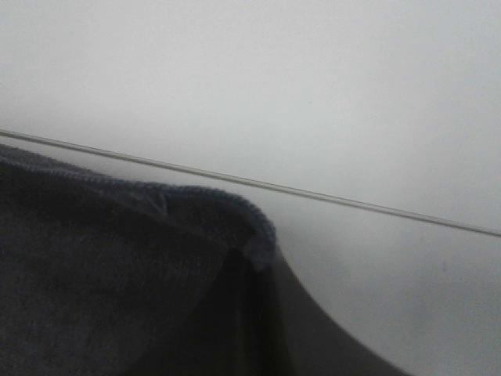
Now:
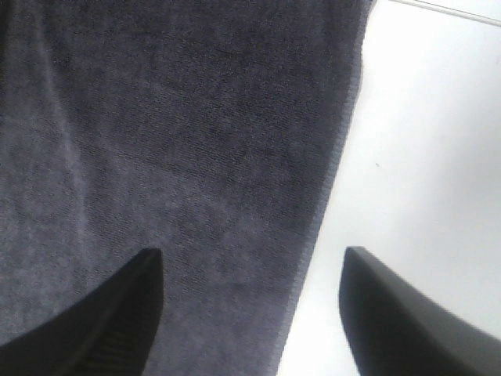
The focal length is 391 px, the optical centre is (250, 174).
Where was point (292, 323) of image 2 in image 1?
out of view
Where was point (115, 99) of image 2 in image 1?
out of view
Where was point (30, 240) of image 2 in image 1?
out of view
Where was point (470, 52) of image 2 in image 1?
[402, 253]
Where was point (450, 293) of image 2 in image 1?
out of view
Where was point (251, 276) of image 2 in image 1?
out of view
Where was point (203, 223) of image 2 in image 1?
out of view
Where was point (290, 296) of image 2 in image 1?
out of view
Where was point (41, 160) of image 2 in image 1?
out of view
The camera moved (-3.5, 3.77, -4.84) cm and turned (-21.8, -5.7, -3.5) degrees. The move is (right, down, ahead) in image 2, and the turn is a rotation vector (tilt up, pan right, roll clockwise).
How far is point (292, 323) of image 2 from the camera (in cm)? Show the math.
Match in image 1: out of view, so can't triangulate
Depth by eye ≈ 22.2 cm
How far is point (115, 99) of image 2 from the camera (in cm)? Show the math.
Match in image 1: out of view, so can't triangulate
Depth by eye ≈ 23.7 cm
